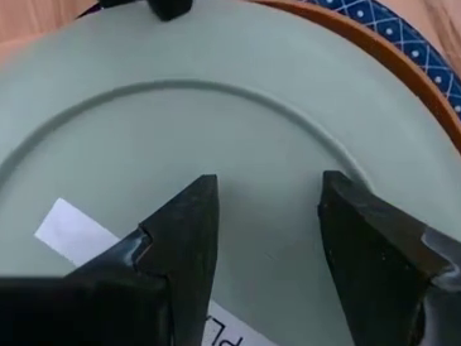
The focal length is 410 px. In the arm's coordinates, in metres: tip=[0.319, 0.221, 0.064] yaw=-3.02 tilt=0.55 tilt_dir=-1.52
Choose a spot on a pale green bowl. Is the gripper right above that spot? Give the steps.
Pale green bowl: at (198, 111)
Spot straight below the gripper: (278, 188)
Error right in the image ≈ -0.022 m
Error up in the image ≈ 0.021 m
Image right, in the arm's axes = (cos(yaw), sin(yaw)) = (cos(-3.02), sin(-3.02)) = (-0.993, -0.121)
Image up, in the arm's axes = (-sin(yaw), cos(yaw)) = (0.121, -0.993)
Move = error right * image right + error up * image up = -0.022 * (-0.993, -0.121) + 0.021 * (0.121, -0.993) = (0.024, -0.018) m
Goal = tip + move = (0.319, 0.221) + (0.024, -0.018) = (0.343, 0.203) m
Distance to move = sqrt(0.024^2 + (-0.018)^2) = 0.030 m
Lined up (within 0.02 m)? 0.030 >= 0.02, so no
